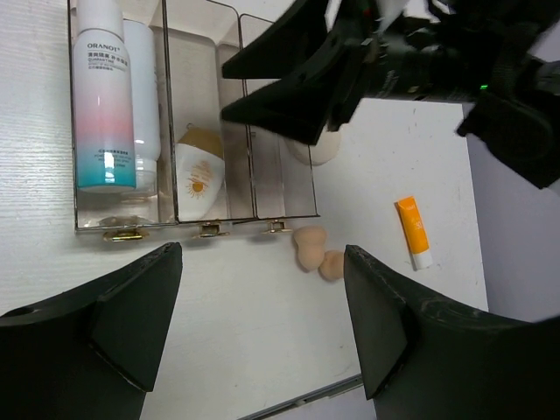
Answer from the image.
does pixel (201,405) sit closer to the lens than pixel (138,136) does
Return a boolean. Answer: false
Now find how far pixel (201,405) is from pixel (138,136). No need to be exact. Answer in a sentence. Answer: The distance is about 279mm.
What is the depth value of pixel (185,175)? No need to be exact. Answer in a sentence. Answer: The camera is 347mm from pixel (185,175).
